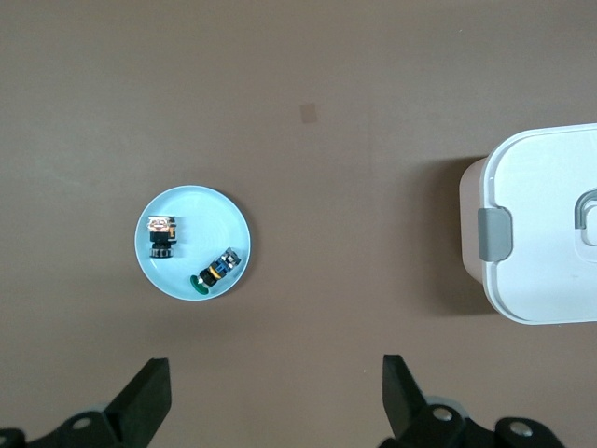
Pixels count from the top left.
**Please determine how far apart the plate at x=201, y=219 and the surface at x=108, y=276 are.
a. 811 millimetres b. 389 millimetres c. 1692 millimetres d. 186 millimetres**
d.

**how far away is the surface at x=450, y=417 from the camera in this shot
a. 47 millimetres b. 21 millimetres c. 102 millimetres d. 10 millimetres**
c.

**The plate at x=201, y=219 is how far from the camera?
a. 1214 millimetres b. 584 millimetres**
b.

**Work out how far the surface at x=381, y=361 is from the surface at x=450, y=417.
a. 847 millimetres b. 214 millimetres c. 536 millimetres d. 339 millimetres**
c.

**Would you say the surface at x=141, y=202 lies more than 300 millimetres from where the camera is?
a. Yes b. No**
a.

